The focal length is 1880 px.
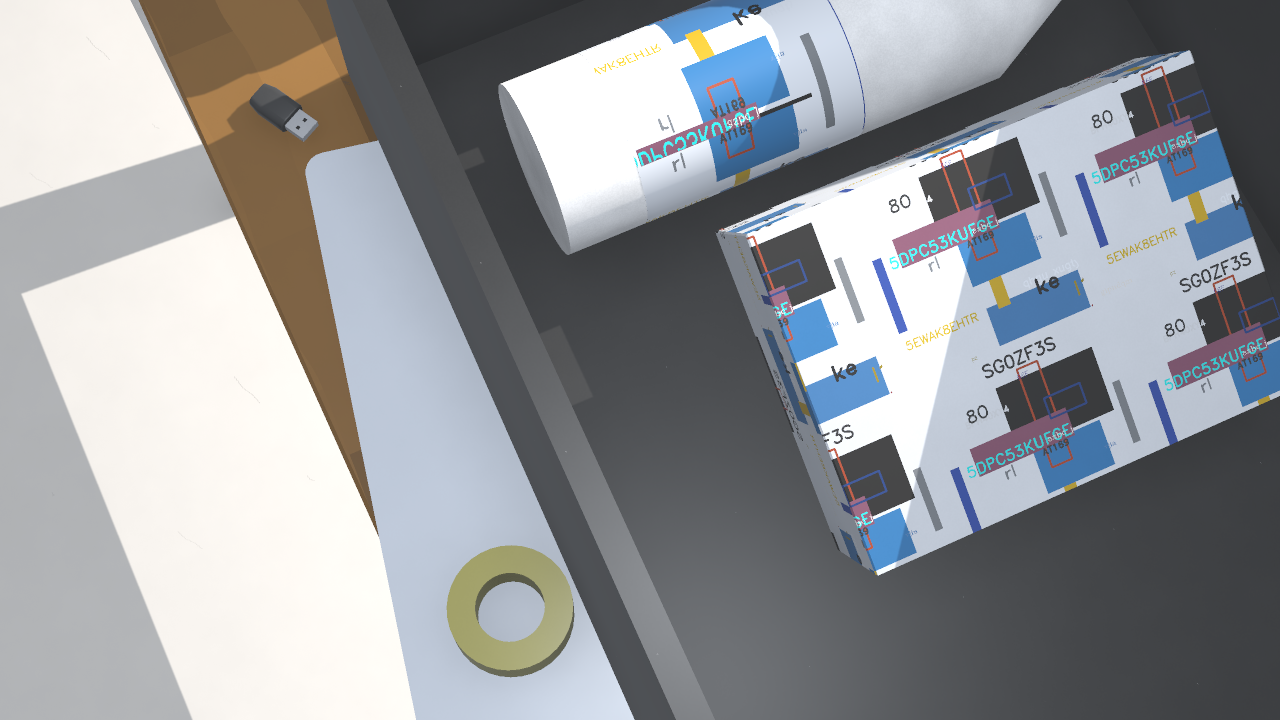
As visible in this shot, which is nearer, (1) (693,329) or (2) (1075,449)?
(2) (1075,449)

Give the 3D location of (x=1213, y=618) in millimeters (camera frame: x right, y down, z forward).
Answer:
(268, 121, 878)

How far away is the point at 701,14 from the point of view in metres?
0.892

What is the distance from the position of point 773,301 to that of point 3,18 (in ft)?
3.678

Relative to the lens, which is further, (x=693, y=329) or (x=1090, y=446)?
(x=693, y=329)

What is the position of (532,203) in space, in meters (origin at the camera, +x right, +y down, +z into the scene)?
(-0.054, -0.079, 0.945)

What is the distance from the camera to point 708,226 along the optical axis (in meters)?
0.942

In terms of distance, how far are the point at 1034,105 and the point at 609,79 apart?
195 mm

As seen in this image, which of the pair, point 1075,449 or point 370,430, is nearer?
point 1075,449

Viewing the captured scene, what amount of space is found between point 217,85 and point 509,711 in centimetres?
35.8

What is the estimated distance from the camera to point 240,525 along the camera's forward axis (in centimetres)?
154.1

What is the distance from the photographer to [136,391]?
1.579 meters

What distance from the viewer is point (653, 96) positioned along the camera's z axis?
0.868 m

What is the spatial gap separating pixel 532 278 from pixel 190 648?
2.321ft

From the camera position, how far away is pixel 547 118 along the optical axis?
2.833 feet

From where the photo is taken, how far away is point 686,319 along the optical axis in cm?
92.6

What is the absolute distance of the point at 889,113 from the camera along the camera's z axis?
35.82 inches
